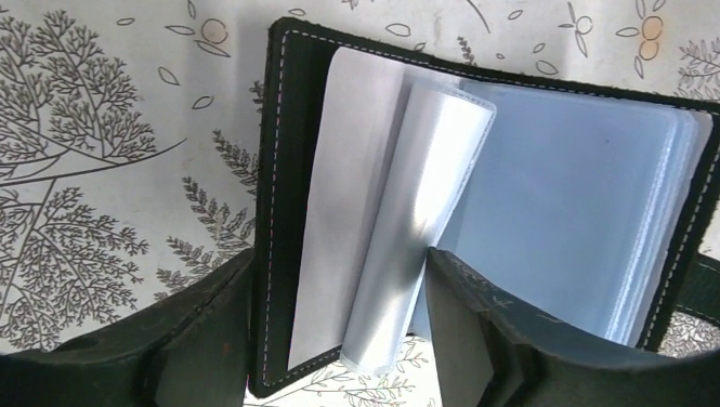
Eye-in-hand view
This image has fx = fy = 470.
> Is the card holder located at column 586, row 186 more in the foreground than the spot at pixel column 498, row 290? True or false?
False
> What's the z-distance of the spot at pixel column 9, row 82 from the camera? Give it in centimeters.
Roughly 12.8 centimeters from the viewpoint.
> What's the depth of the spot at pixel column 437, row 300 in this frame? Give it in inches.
About 5.1 inches from the camera.
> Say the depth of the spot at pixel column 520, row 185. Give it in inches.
It's about 6.1 inches away.
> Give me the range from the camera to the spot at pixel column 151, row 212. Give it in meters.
The camera is 0.148 meters from the spot at pixel column 151, row 212.
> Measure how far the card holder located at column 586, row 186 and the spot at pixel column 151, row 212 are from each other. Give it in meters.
Approximately 0.136 meters.
